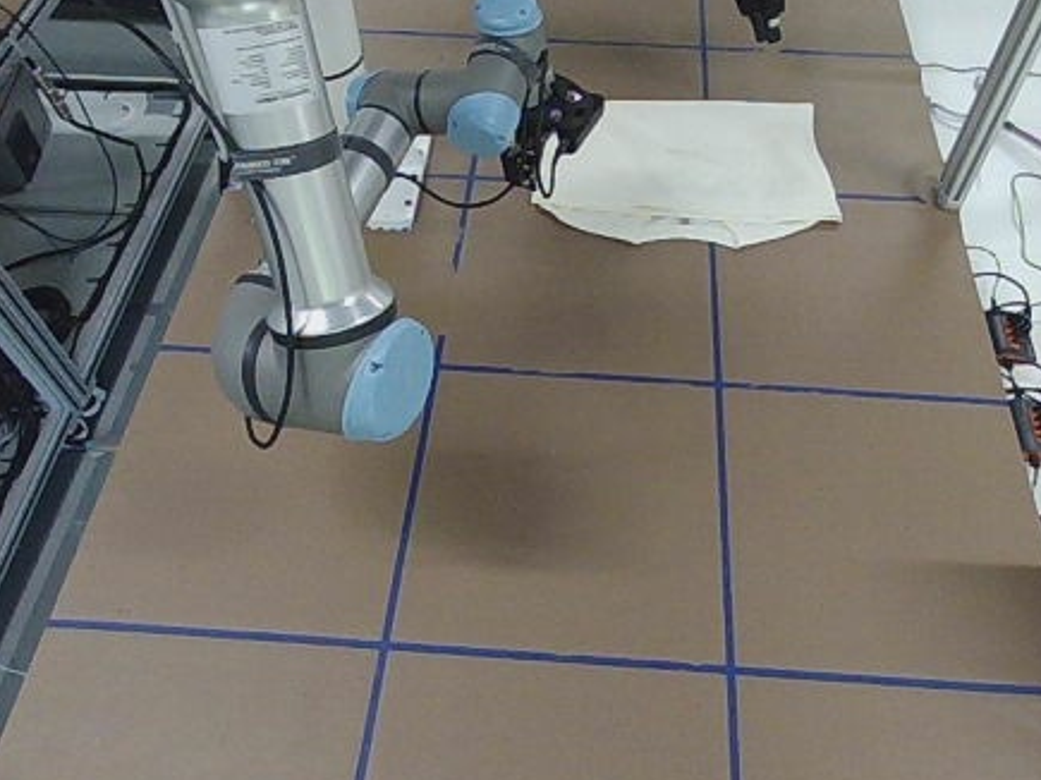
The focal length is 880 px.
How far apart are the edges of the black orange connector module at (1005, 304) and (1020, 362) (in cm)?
9.2
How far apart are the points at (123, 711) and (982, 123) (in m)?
1.373
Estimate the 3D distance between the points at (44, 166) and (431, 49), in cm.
151.3
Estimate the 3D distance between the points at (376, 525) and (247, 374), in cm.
34.9
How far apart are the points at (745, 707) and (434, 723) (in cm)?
34.5
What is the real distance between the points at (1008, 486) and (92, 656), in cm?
114.2
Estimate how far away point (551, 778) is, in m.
0.940
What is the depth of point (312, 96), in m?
0.692
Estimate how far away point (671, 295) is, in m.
1.336
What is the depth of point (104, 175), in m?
2.547
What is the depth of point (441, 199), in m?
1.444
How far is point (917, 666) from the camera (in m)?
1.011
